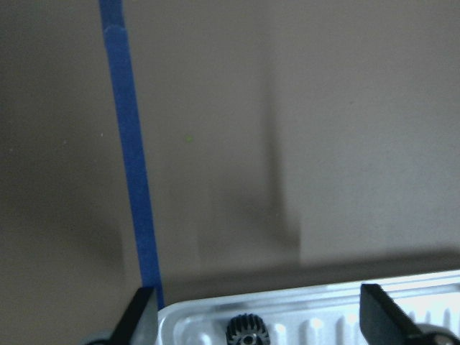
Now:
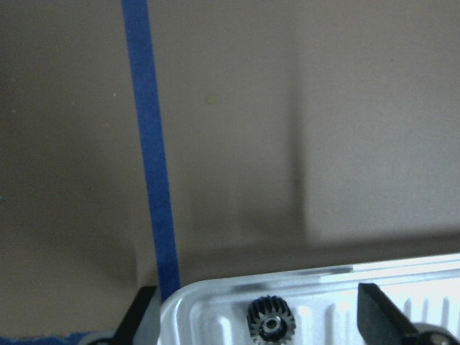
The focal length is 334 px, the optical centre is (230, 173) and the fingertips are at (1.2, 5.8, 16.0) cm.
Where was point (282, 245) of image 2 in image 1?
[259, 268]
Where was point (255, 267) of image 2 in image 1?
[234, 289]
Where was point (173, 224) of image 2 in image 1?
[156, 249]
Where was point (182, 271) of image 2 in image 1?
[165, 293]
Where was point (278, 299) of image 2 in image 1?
[254, 317]
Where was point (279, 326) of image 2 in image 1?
[255, 342]
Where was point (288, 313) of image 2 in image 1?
[263, 330]
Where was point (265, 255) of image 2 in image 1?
[243, 277]
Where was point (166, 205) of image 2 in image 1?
[150, 232]
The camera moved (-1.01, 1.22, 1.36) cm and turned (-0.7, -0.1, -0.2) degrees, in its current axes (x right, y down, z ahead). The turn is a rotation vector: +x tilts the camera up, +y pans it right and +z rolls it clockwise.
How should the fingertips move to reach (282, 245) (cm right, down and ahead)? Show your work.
Same point in image 1: (259, 268)
Lens distortion: small
With the camera's turn undone = (259, 268) rotated by (0.7, 0.1, 0.2) degrees = (259, 264)
Parallax in x = 259 - 282 = -23 px
Pixels from centre = 259 - 230 = 29 px
Depth = (focal length * move right - pixels from centre * move ahead) / parallax = (334 * (-1.01) - 29 * 1.36) / (-23) = (-337.34 - 39.44) / (-23) = -376.78 / (-23) = 16.4 cm
Right of the camera = (x - centre x) * depth / focal length = (282 - 230) * 16.4 / 334 = 2.6 cm
Down from the camera = (y - centre y) * depth / focal length = (245 - 173) * 16.4 / 334 = 3.5 cm
From the fingertips = (right, down, depth) - fingertips = (2.6, 3.5, 16.4) - (1.2, 5.8, 16.0) = (1.4, -2.3, 0.4) cm
If I closed now, would that point be between the fingertips? no
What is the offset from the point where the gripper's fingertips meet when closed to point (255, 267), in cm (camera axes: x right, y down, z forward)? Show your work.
Same point in image 1: (234, 289)
Lens distortion: small
With the camera's turn undone = (234, 289) rotated by (0.7, 0.1, 0.2) degrees = (234, 284)
Parallax in x = 234 - 255 = -21 px
Pixels from centre = 234 - 230 = 4 px
Depth = (focal length * move right - pixels from centre * move ahead) / parallax = (334 * (-1.01) - 4 * 1.36) / (-21) = (-337.34 - 5.44) / (-21) = -342.78 / (-21) = 16.3 cm
Right of the camera = (x - centre x) * depth / focal length = (255 - 230) * 16.3 / 334 = 1.2 cm
Down from the camera = (y - centre y) * depth / focal length = (267 - 173) * 16.3 / 334 = 4.6 cm
From the fingertips = (right, down, depth) - fingertips = (1.2, 4.6, 16.3) - (1.2, 5.8, 16.0) = (0.0, -1.2, 0.3) cm
If I closed now, would that point be between the fingertips? maybe
